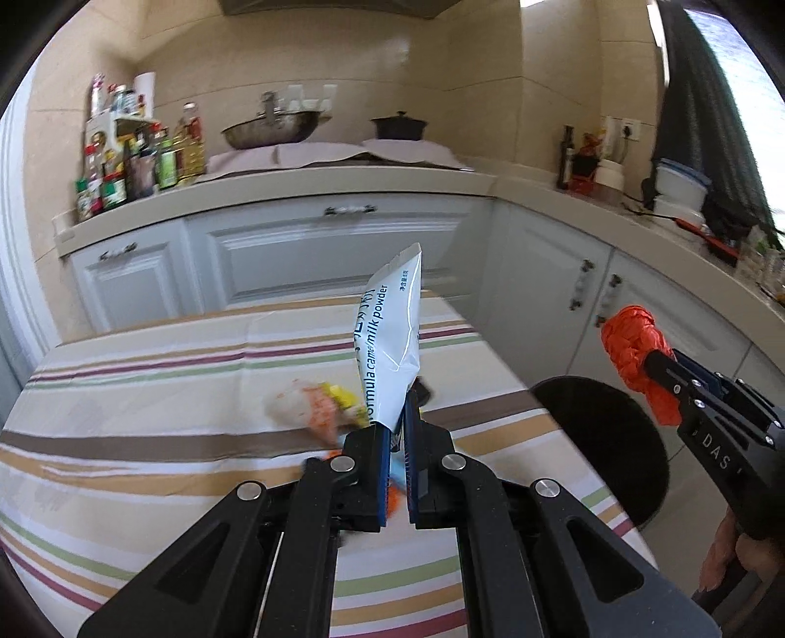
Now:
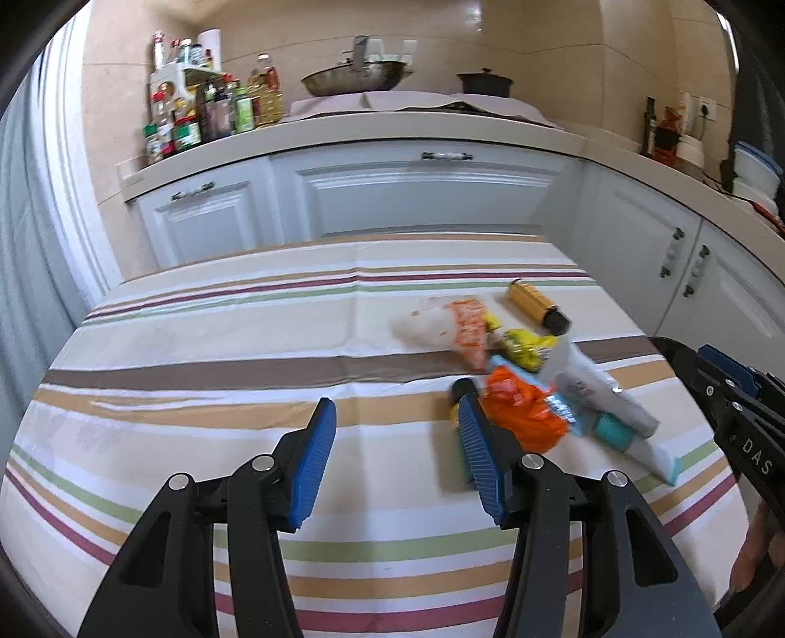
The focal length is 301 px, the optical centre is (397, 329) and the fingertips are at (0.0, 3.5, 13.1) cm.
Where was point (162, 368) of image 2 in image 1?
[94, 439]
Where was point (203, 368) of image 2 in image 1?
[124, 441]
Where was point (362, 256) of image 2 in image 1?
[254, 330]
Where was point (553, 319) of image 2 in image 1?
[414, 390]
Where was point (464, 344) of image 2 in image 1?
[318, 424]
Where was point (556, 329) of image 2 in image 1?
[414, 401]
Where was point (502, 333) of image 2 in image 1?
[353, 412]
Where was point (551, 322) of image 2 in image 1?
[411, 394]
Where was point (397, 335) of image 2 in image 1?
[268, 414]
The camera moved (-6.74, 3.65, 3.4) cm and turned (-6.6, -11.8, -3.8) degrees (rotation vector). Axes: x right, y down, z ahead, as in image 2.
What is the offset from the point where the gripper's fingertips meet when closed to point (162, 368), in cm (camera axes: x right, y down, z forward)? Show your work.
In image 1: (94, 439)
Lens distortion: too large to triangulate
Depth ≈ 21.9 cm
Right of the camera ≈ -22.2 cm
Down from the camera ≈ 3.7 cm
From the fingertips = (right, down, depth) - fingertips = (-22.2, 3.7, 21.9) - (0.0, 3.5, 13.1) = (-22.2, 0.2, 8.8) cm
Between the fingers? no
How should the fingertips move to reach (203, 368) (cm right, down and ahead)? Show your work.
In image 1: (124, 441)
Lens distortion: too large to triangulate
Depth ≈ 22.0 cm
Right of the camera ≈ -16.8 cm
Down from the camera ≈ 3.4 cm
From the fingertips = (right, down, depth) - fingertips = (-16.8, 3.4, 22.0) - (0.0, 3.5, 13.1) = (-16.8, -0.1, 8.9) cm
Between the fingers? no
